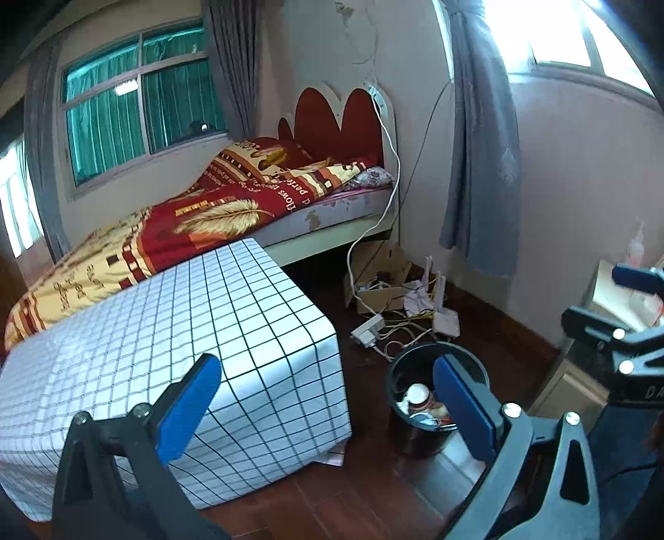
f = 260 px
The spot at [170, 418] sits 6.9 centimetres from the camera.
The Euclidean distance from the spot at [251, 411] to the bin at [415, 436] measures 34.4 centimetres.
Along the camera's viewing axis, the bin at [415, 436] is 44.1 centimetres out.
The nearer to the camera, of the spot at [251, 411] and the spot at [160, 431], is the spot at [160, 431].
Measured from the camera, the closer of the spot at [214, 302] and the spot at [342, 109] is the spot at [214, 302].
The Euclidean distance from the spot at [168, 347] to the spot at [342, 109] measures 138.0 centimetres.
